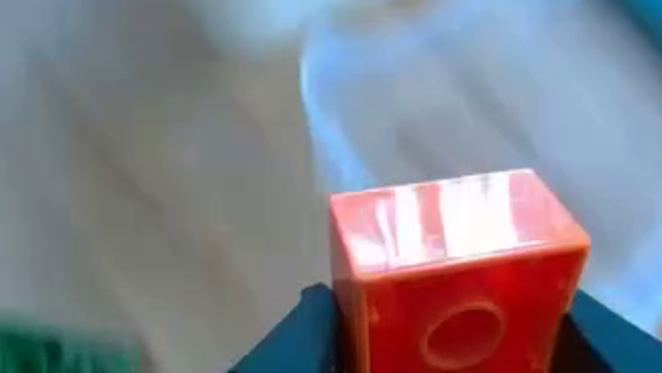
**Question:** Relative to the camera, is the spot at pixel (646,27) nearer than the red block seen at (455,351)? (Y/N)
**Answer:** N.

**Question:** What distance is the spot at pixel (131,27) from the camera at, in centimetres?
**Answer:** 31.3 cm.

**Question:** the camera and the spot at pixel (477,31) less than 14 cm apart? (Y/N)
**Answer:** N.

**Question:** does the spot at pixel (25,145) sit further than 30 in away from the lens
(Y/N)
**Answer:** N.

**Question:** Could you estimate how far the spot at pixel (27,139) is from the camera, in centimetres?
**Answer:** 28.9 cm.

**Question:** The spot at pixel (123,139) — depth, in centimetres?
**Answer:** 29.3 cm.

